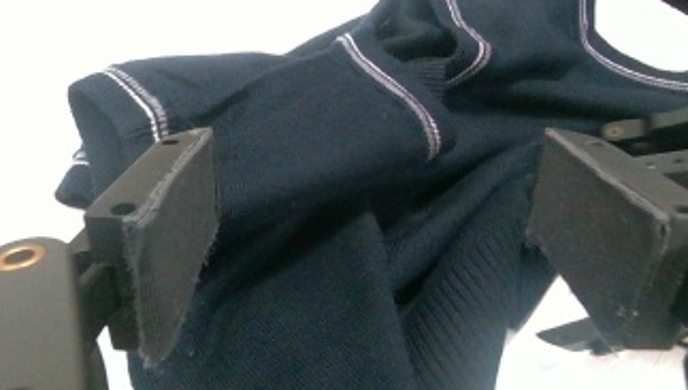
Which is closest to the camera between pixel 128,250 and pixel 588,43?
pixel 128,250

How much is the distance from pixel 86,39 to pixel 625,103 in millimetres?
353 mm

Do you have the fabric in sight?
yes

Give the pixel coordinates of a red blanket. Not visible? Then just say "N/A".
N/A

